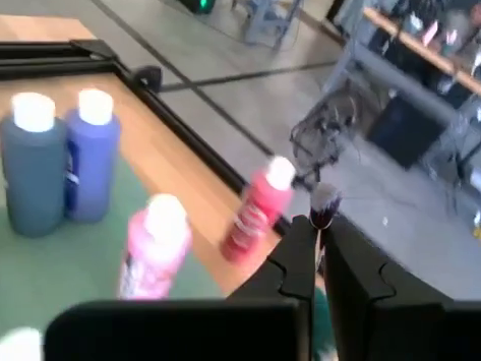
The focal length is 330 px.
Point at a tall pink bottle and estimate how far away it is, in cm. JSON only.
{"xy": [159, 227], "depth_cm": 25.7}
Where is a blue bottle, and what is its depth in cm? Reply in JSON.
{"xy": [93, 122], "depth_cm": 31.6}
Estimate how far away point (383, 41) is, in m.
2.828
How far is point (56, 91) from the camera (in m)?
0.526
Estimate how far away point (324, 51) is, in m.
4.171
